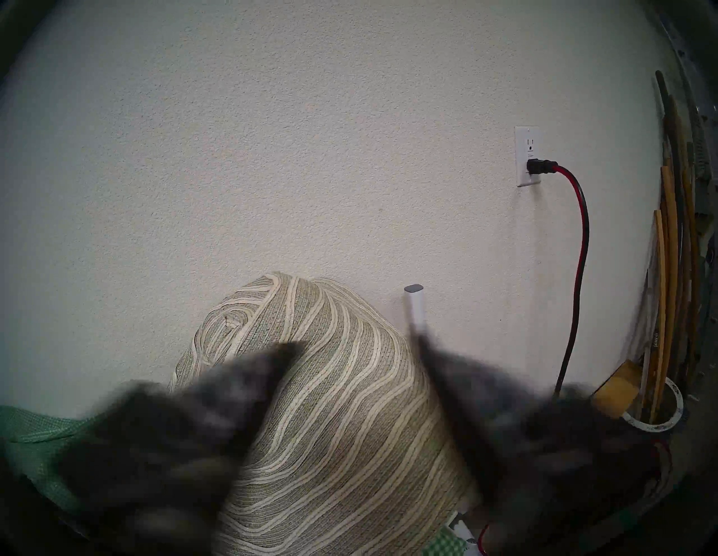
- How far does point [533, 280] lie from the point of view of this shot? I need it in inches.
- 22.1 inches
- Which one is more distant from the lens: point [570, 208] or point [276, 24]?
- point [570, 208]
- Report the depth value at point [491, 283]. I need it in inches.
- 20.6 inches
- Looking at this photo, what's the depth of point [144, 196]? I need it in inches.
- 12.3 inches
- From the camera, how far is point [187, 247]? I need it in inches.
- 13.6 inches
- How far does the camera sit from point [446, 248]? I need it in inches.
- 18.5 inches
